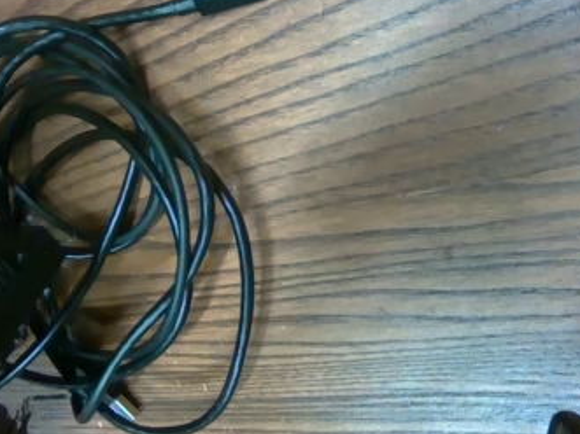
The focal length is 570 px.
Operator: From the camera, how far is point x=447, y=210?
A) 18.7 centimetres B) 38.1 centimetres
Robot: A)
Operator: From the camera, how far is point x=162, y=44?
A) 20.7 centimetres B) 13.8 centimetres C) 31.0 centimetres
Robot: A)
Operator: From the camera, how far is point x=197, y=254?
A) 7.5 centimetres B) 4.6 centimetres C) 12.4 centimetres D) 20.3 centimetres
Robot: D)
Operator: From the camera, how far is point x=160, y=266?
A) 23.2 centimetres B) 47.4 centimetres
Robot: A)
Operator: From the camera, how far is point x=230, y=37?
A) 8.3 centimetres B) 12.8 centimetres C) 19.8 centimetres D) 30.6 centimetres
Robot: C)
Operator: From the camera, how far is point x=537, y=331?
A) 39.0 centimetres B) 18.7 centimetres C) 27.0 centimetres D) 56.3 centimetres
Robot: B)
